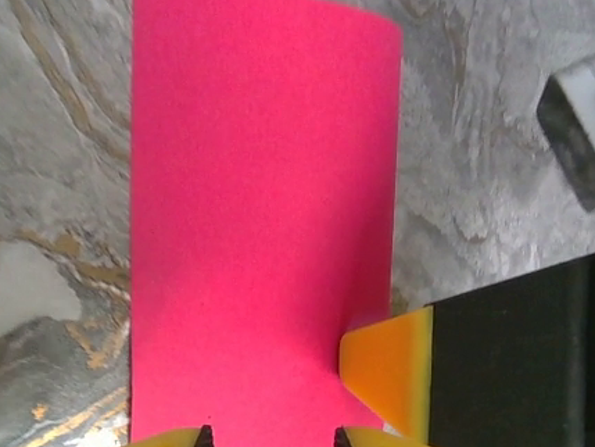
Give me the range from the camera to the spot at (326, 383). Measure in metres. approx. 0.168 metres
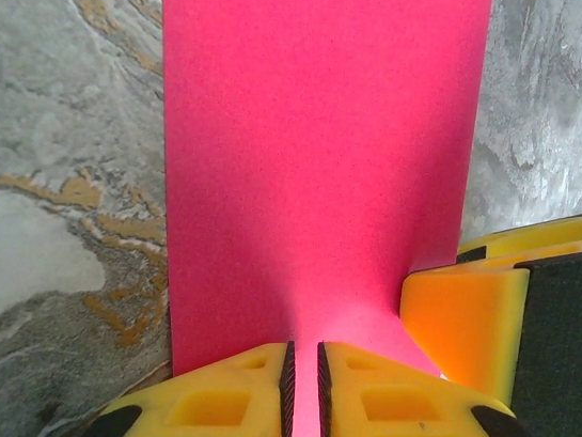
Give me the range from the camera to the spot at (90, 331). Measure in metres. approx. 0.065 metres
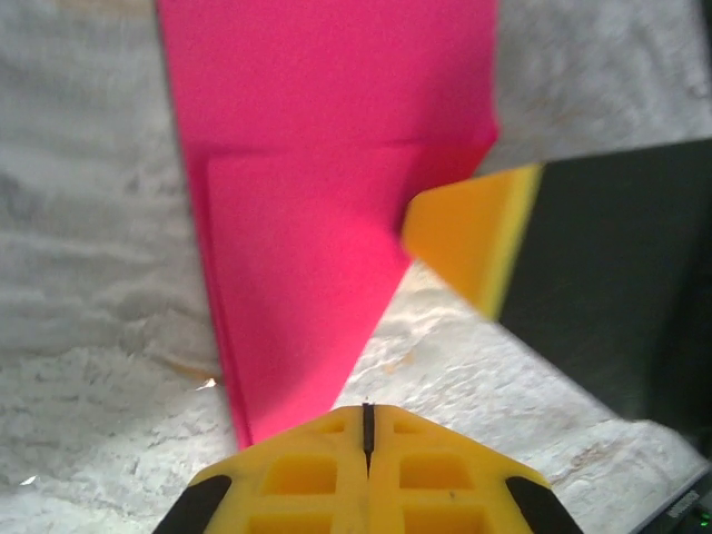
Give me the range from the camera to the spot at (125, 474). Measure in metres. approx. 0.097 metres
